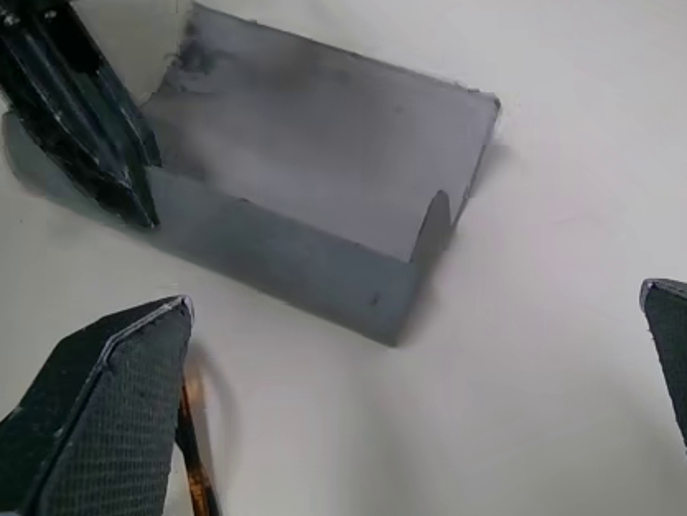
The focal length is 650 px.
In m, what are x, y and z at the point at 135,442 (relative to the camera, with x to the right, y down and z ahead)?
(-0.025, 0.022, 0.077)

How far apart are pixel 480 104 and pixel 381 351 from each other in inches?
4.65

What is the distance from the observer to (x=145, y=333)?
0.274ft

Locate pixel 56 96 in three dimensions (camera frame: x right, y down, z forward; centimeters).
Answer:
(-8.6, -4.9, 19.8)

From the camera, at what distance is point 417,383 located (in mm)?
208

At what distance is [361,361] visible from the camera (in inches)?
8.38

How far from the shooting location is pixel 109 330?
79 millimetres

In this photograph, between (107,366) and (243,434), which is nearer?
(107,366)

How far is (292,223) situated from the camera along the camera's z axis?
20.8 cm

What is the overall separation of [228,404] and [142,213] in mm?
69

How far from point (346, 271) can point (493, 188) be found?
0.301ft

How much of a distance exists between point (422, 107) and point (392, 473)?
0.495 ft

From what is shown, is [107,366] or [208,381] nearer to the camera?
[107,366]

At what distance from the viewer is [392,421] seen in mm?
199

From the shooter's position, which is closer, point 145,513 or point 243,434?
point 145,513

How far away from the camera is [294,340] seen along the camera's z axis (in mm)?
217

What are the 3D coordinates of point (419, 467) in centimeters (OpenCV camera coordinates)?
(2.2, 6.2, 18.9)

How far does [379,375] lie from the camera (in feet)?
0.69

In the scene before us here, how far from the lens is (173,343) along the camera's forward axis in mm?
94

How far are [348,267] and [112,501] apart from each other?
143 mm

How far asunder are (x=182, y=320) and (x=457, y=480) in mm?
118
